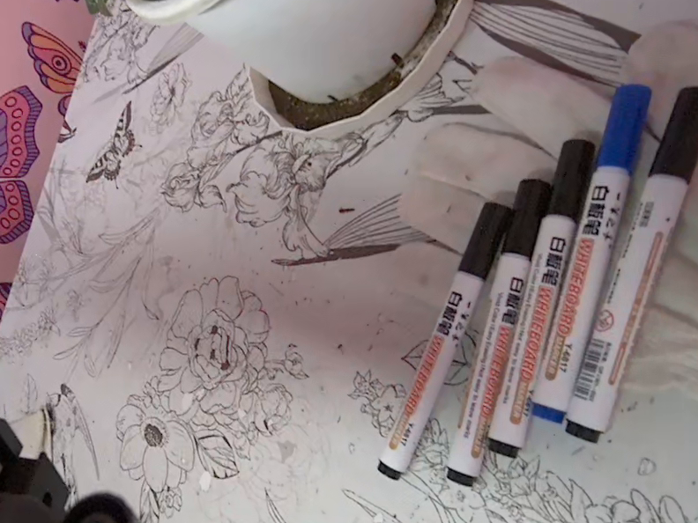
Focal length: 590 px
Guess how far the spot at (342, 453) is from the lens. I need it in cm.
Around 34.4 cm.
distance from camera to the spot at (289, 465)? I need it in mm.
Around 360 mm.
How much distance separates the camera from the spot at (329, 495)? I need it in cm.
Around 34.0 cm.
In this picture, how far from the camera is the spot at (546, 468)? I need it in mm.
Around 291 mm.
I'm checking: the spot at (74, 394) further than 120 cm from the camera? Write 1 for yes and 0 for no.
0
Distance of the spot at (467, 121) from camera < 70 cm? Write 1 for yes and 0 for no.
1
